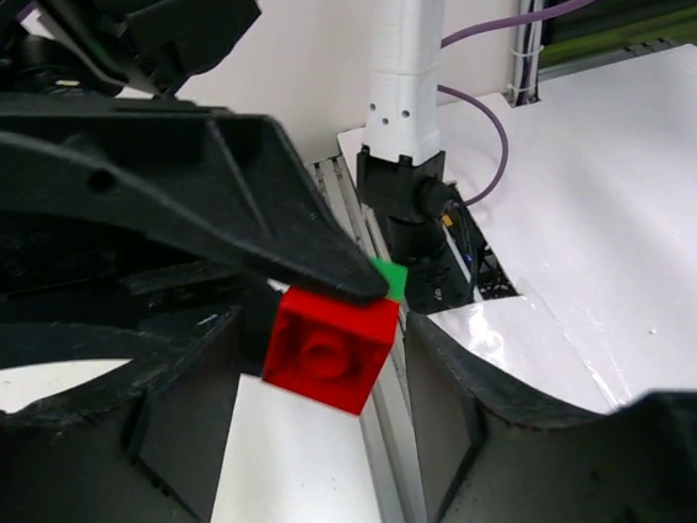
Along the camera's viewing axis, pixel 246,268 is 5.2 inches out.
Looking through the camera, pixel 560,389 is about 17.1 inches away.
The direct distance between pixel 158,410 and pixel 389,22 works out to 15.3 inches.
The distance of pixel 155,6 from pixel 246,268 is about 5.4 inches.
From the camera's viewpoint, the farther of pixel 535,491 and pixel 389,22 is pixel 389,22.
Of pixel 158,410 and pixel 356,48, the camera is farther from pixel 356,48.
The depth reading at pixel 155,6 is 7.8 inches.
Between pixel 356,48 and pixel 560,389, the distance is 20.7 inches.
